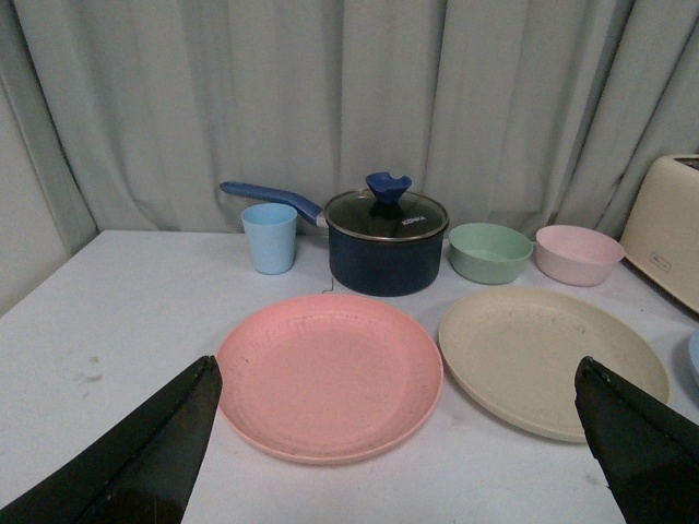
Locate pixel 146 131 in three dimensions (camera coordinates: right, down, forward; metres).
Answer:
(-0.289, -0.196, 0.619)

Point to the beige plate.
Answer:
(546, 354)

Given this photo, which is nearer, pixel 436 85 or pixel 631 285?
pixel 436 85

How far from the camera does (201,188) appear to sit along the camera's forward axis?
26.20 inches

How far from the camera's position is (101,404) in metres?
0.42

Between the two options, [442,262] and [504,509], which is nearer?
[504,509]

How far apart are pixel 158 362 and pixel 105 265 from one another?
0.824 feet

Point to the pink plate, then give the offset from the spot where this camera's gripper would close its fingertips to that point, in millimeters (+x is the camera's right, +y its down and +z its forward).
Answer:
[329, 377], offset (-30, 91, 350)

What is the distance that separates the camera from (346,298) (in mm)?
530

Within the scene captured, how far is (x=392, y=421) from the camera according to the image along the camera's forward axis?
15.72 inches

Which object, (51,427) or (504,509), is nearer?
(504,509)

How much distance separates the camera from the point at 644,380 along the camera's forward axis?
16.76 inches

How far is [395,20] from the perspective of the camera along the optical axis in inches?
20.81

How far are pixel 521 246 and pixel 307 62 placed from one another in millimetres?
395

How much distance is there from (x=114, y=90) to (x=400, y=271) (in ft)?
1.50

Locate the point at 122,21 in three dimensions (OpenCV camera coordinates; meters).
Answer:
(-0.282, -0.308, 0.538)

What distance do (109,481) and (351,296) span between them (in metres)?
0.47

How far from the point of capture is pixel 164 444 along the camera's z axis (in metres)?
0.08

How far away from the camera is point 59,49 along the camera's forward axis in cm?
54.8
